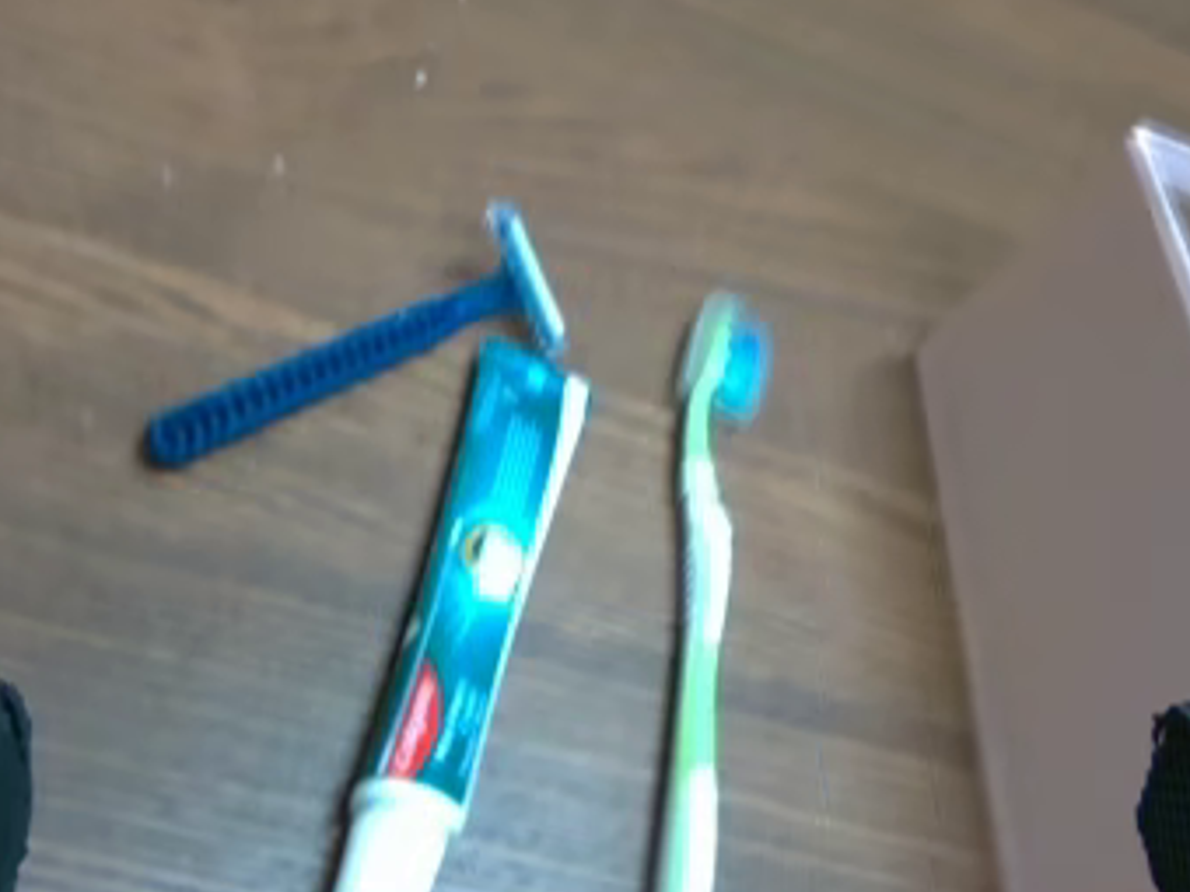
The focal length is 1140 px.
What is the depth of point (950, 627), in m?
0.31
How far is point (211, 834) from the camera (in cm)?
21.2
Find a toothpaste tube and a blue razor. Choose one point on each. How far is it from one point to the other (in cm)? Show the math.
Toothpaste tube: at (526, 407), depth ≈ 28.9 cm
Blue razor: at (330, 369), depth ≈ 27.8 cm
Gap in the image plane ≈ 4.8 cm
Depth gap = 28.9 - 27.8 = 1.1 cm
Distance = sqrt(gap in the image plane^2 + depth gap^2) = sqrt(4.8^2 + 1.1^2) = 4.9 cm
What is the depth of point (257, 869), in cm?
21.2
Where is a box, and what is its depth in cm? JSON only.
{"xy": [1093, 477], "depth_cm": 28.0}
